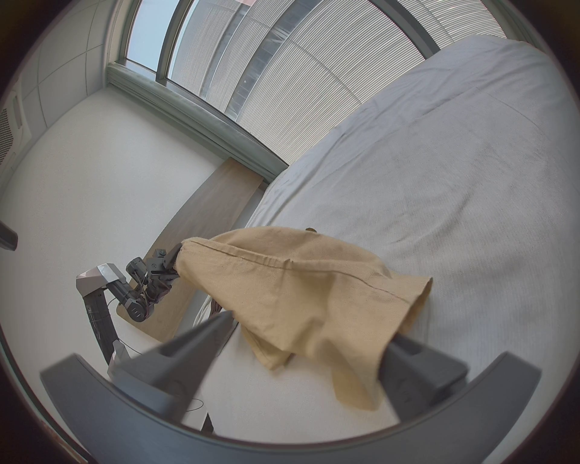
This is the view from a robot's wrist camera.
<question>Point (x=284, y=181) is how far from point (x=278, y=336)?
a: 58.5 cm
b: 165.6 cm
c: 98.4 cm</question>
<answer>c</answer>
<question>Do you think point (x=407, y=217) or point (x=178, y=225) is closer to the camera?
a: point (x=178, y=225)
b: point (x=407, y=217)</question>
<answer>b</answer>
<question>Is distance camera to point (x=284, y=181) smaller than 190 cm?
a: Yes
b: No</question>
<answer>a</answer>
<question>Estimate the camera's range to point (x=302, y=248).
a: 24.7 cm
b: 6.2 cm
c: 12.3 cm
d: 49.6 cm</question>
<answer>a</answer>
